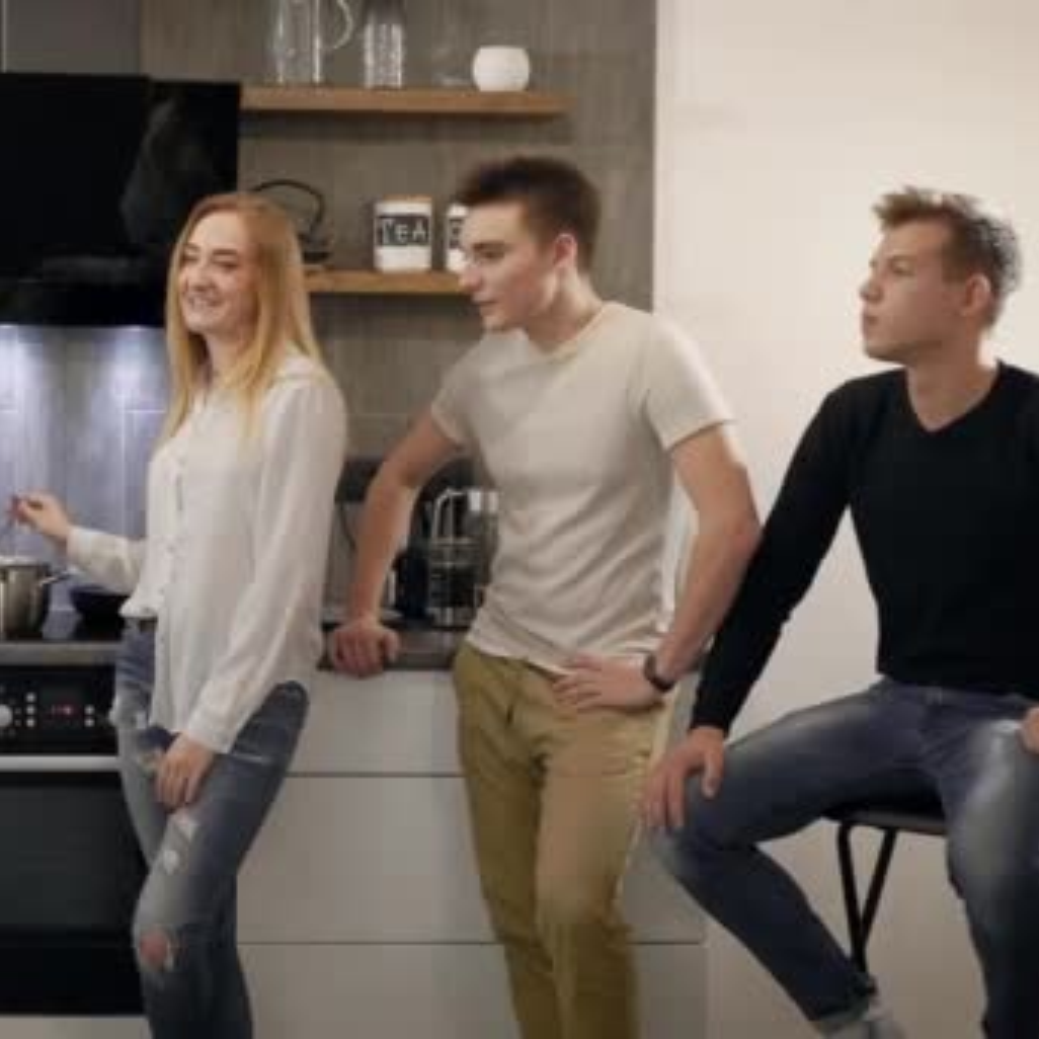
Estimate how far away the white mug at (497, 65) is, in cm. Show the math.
Edges: (469, 68), (531, 68)
Real size: about 11.3 cm
Apparent size = 531 - 469 = 62 px
Focal length: about 2410 px
Distance = focal length * real size / apparent size = 2410 * 11.3 / 62 = 439.2 cm
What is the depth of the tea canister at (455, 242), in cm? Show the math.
Edges: (456, 202), (454, 273)
Real size: about 13.2 cm
Apparent size = sqrt((456 - 454)^2 + (273 - 202)^2) = 71 px
Distance = focal length * real size / apparent size = 2410 * 13.2 / 71 = 448.1 cm
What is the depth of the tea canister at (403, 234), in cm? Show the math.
Edges: (403, 196), (403, 273)
Real size: about 14.2 cm
Apparent size = 273 - 196 = 77 px
Distance = focal length * real size / apparent size = 2410 * 14.2 / 77 = 444.4 cm
